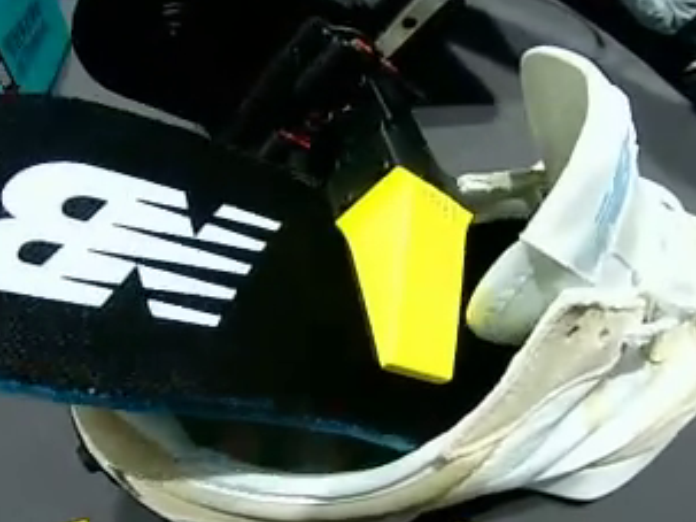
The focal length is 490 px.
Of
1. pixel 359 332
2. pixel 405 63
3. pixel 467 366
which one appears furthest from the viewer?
pixel 405 63

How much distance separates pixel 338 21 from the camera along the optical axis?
14.4 centimetres

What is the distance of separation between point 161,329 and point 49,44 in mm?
521

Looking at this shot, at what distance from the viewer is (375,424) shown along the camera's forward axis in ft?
0.288

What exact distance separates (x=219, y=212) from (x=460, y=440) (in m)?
0.071

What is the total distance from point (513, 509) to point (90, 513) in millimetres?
179

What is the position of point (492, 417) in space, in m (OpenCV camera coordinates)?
(0.034, 0.034, 0.104)

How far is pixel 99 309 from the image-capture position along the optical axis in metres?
0.062

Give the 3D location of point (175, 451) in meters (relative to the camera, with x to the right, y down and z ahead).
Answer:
(-0.038, 0.041, 0.097)

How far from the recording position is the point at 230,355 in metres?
0.073

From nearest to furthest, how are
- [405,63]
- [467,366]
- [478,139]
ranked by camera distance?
[467,366] < [405,63] < [478,139]

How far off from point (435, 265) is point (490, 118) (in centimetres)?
27.0

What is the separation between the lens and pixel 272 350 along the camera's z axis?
8.0 centimetres

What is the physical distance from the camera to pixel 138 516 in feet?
0.547

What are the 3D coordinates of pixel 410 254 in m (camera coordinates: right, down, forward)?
(0.013, -0.002, 0.098)

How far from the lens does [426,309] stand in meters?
0.098

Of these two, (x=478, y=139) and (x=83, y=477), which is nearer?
(x=83, y=477)

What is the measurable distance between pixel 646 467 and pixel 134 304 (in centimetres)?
21.7

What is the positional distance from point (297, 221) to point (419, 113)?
0.849ft

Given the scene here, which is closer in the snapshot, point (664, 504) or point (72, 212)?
point (72, 212)

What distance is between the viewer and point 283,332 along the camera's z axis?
0.083 metres

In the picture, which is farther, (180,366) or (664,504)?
(664,504)

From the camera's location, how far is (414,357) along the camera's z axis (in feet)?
0.308
